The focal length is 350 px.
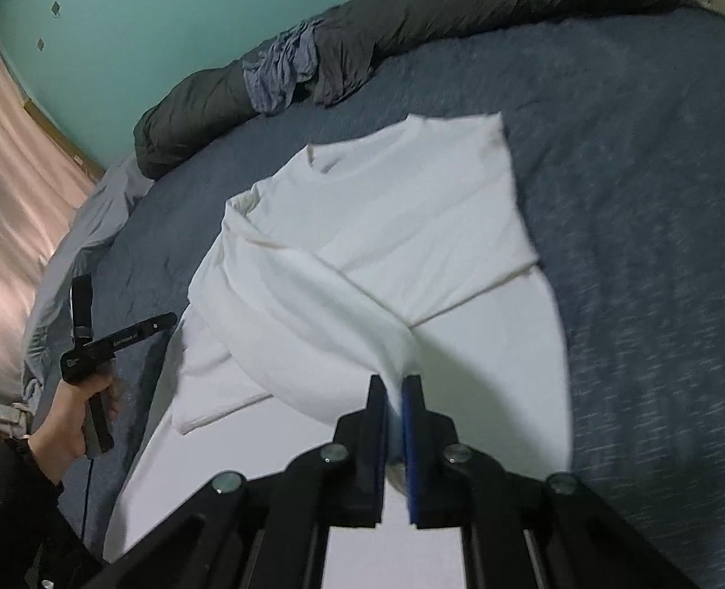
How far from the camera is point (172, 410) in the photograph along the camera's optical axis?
35.1cm

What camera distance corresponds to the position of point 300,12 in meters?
0.853

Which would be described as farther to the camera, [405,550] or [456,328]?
[456,328]

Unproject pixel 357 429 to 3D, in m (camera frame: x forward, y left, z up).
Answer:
(0.090, 0.002, -0.037)

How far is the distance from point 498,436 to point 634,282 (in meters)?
0.152

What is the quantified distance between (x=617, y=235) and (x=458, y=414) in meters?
0.192

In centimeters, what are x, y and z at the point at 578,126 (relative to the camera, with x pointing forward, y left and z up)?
(30.3, -24.2, 19.5)

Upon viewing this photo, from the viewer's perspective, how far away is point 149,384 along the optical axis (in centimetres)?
41.4

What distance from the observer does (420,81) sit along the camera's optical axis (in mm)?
562

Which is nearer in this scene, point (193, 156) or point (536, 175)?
point (536, 175)

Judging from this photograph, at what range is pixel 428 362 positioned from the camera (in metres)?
0.244

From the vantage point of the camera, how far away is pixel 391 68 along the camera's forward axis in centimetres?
66.8

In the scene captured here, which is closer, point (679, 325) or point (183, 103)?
point (679, 325)

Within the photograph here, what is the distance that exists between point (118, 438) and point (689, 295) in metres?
0.681

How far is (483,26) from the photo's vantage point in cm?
59.4

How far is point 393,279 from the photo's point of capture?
0.974 ft

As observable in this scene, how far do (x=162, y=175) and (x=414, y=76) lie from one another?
3.380 feet
